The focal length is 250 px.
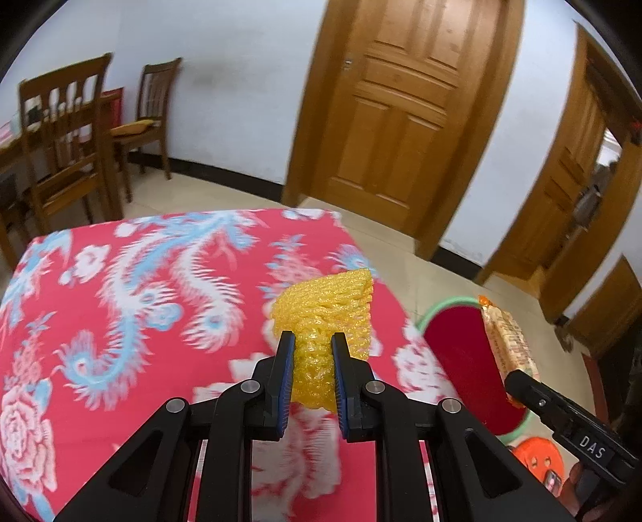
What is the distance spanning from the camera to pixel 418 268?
1.34 meters

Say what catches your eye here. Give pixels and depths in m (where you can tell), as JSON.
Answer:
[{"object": "tablecloth", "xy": [120, 321], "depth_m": 0.189}, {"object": "foam net", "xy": [325, 309]}, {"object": "doors", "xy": [393, 121], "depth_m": 1.173}]

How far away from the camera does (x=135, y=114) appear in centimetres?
122.5

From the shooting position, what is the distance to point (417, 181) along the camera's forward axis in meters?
1.35

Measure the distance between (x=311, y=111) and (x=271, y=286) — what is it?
1.20 meters

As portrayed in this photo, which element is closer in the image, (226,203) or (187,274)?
(187,274)

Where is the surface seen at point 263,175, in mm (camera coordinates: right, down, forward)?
(-326, -624, 1443)

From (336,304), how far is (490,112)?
133.2 centimetres

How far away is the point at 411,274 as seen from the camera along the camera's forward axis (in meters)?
1.28

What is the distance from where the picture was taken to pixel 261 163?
139.5 centimetres

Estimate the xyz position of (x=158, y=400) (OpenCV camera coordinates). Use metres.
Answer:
(-0.128, 0.102, 0.153)

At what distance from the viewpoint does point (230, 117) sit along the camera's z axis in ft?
4.05

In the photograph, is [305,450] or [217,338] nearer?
[305,450]

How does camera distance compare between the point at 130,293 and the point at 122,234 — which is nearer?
the point at 130,293

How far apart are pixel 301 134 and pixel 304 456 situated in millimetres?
1382

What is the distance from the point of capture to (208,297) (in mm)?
240

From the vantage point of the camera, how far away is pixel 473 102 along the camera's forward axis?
3.016 ft

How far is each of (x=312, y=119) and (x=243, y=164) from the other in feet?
1.77
